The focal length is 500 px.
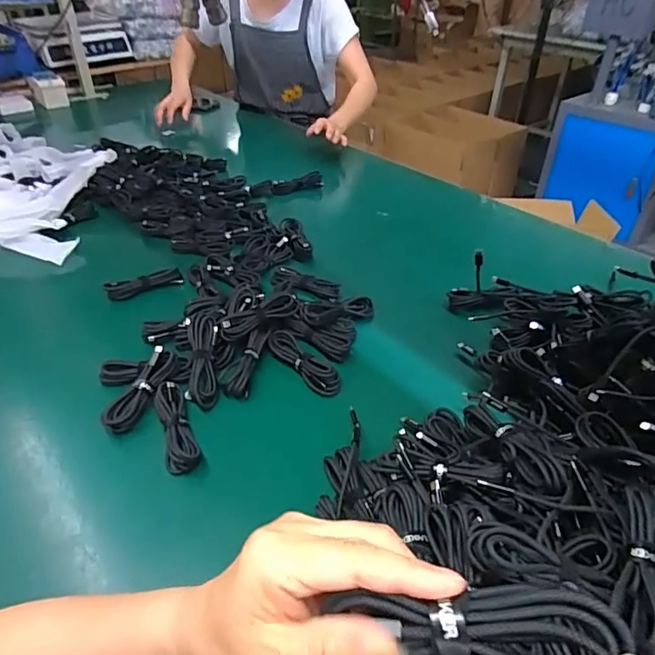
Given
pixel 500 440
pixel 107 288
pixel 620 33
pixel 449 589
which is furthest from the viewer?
pixel 620 33

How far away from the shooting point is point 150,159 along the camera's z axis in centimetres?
112.6

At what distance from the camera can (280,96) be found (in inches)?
56.24

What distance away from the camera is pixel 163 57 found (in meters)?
1.789

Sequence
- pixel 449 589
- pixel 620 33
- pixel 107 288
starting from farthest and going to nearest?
pixel 620 33 > pixel 107 288 > pixel 449 589

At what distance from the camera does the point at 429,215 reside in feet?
3.298

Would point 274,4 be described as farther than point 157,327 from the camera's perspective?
Yes

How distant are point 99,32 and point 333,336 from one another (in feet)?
5.282

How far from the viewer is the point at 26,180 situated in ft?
3.308

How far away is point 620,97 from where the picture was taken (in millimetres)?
2073

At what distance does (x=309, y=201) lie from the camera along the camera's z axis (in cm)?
106.8

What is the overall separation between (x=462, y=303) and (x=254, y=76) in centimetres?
106.6

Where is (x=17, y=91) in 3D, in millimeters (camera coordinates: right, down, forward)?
(-937, -715, 1513)

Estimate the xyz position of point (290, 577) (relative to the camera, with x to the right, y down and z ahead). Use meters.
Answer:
(-0.015, 0.099, 0.197)

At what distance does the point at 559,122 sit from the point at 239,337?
7.212 feet

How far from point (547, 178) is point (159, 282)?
6.996 ft

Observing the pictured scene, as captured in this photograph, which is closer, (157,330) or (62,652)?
(62,652)

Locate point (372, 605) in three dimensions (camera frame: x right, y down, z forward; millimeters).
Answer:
(18, 110, 197)

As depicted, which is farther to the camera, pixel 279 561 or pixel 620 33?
pixel 620 33

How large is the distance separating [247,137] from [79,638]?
1382mm

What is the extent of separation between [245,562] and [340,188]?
1.016 metres

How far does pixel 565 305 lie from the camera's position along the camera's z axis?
0.637m

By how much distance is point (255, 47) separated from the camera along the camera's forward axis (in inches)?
54.21
